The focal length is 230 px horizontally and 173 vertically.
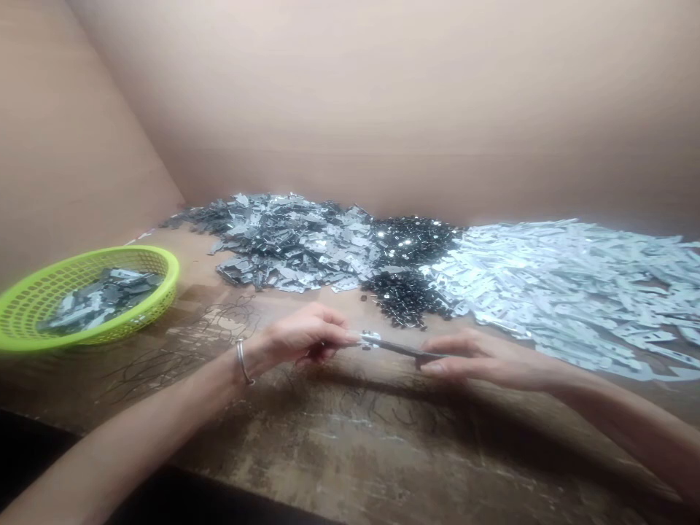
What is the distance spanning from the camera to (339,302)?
1.253 feet

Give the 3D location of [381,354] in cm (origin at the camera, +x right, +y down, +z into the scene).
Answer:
(3.9, 16.1, 31.5)

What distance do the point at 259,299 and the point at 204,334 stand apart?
0.10 metres

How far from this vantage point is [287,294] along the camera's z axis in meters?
0.39

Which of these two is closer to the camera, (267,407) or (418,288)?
(267,407)

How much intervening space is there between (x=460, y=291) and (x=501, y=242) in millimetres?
205

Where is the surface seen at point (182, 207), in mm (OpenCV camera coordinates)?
(-488, -212, 597)

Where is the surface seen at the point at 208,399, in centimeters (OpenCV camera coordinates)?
(-12.3, 15.9, 18.4)

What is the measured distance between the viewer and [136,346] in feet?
0.93

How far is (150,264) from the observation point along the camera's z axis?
1.190 ft

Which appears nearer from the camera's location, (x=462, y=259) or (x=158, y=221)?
(x=462, y=259)

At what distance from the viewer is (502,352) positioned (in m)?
0.23

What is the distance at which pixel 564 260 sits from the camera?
480 millimetres

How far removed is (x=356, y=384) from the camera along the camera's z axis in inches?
11.00

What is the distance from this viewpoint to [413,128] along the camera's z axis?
418 mm

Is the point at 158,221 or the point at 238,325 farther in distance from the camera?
the point at 158,221

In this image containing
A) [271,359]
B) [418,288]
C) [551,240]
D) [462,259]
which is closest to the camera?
[271,359]

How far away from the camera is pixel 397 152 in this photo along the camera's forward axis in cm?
45.1

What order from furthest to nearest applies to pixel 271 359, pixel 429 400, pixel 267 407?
1. pixel 429 400
2. pixel 267 407
3. pixel 271 359

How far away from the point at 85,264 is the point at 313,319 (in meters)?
0.42

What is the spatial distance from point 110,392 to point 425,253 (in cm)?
55.0

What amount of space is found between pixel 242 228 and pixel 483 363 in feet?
1.58

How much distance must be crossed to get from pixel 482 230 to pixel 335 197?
35.8 centimetres
